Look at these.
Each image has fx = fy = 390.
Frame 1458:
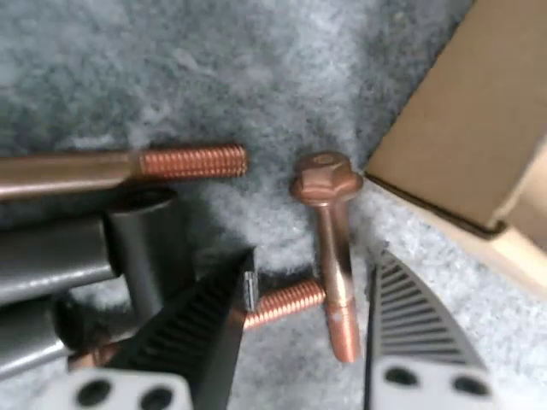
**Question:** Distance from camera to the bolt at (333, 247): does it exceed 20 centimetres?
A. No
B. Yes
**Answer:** A. No

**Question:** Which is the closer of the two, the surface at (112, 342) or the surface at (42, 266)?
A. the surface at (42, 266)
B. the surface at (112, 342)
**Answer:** A. the surface at (42, 266)

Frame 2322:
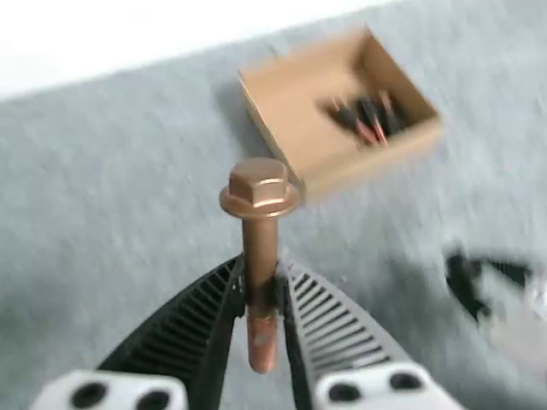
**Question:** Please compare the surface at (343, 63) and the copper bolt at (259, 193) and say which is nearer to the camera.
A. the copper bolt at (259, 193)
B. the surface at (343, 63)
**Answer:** A. the copper bolt at (259, 193)

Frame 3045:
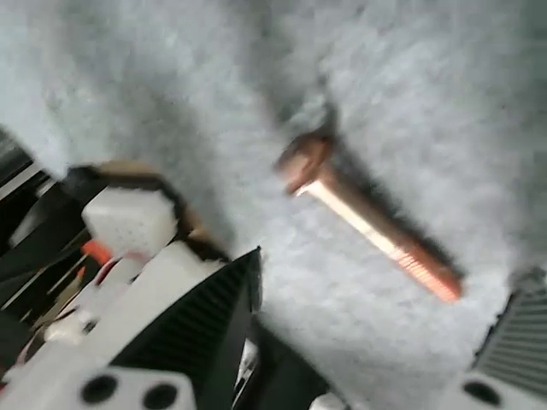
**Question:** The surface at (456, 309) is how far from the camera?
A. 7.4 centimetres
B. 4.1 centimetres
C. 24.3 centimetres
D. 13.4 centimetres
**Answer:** D. 13.4 centimetres

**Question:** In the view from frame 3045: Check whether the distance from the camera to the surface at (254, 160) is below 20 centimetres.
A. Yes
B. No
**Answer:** A. Yes

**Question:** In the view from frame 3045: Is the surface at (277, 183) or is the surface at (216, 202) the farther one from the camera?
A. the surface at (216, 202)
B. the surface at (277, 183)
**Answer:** A. the surface at (216, 202)

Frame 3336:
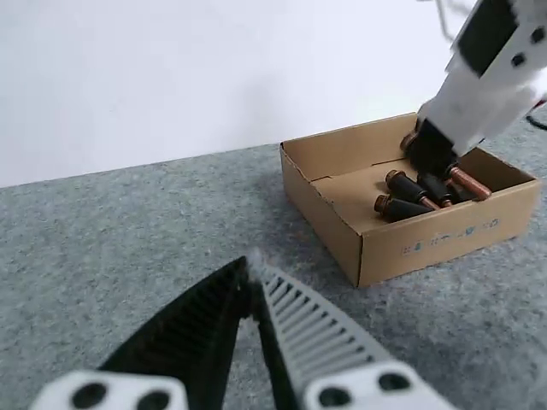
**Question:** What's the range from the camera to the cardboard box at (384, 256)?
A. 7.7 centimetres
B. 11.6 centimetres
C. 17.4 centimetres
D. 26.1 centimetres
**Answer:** D. 26.1 centimetres

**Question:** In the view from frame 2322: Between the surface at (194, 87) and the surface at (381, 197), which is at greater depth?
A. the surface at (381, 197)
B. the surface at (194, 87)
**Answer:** B. the surface at (194, 87)

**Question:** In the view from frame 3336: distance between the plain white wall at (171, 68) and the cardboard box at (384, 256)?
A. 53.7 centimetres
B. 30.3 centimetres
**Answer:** B. 30.3 centimetres

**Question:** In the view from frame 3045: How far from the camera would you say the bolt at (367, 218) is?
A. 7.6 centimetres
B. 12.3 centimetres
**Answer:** B. 12.3 centimetres

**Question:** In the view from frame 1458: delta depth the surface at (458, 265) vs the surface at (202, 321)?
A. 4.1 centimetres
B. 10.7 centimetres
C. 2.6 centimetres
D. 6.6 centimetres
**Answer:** A. 4.1 centimetres

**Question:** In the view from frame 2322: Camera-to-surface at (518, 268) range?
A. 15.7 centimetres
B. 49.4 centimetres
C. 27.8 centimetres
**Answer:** C. 27.8 centimetres

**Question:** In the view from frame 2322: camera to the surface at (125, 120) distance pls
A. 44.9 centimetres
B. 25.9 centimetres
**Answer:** A. 44.9 centimetres

